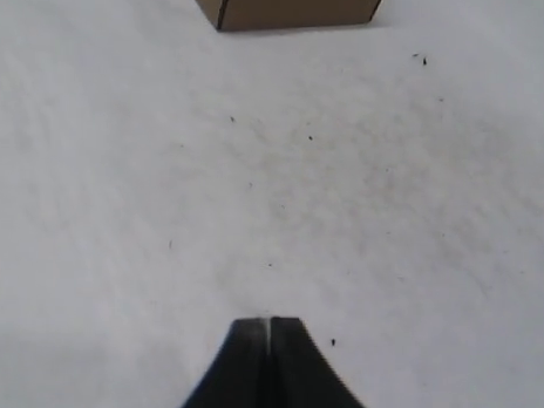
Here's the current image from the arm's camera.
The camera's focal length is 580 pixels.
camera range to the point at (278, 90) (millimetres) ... 357
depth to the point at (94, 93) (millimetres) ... 309
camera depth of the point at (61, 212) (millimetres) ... 255
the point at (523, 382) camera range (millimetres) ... 271
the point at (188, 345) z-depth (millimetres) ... 231
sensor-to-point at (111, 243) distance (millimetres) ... 251
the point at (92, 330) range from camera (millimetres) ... 223
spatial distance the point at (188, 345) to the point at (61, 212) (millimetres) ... 83
